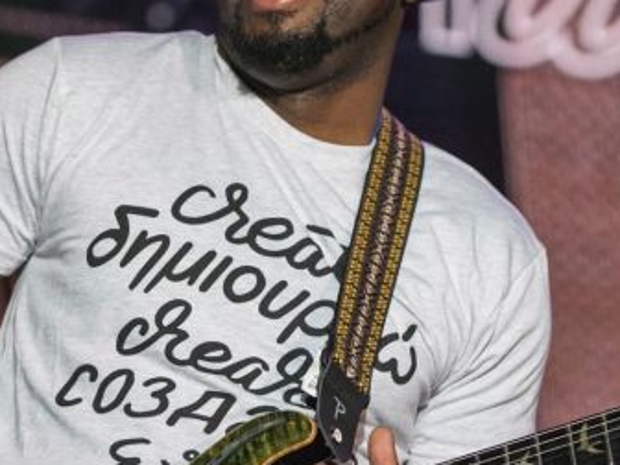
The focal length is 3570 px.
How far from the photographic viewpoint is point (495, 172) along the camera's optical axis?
33.7 ft

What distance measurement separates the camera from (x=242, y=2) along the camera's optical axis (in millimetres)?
5789

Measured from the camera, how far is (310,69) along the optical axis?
5834 mm

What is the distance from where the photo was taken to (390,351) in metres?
5.61

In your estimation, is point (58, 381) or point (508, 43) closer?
point (58, 381)

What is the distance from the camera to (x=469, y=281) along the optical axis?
5820 mm

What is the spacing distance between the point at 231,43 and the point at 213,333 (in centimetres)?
59

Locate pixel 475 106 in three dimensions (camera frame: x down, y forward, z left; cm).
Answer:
(-36, 1024, -47)

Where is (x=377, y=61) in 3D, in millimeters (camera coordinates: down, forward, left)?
(-291, 6097, -115)

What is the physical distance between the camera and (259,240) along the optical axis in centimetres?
558

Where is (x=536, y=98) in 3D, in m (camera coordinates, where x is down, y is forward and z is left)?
(-0.39, 10.30, -0.65)

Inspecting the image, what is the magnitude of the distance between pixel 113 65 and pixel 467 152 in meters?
4.50

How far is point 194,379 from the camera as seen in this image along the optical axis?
5416 millimetres

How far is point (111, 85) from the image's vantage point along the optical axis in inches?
227

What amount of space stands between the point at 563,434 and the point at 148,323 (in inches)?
30.1

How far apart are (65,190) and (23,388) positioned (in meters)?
0.31

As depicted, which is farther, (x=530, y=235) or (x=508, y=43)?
(x=508, y=43)

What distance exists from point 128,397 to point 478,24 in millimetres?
5005

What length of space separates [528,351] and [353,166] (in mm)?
423

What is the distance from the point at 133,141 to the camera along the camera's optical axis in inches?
223
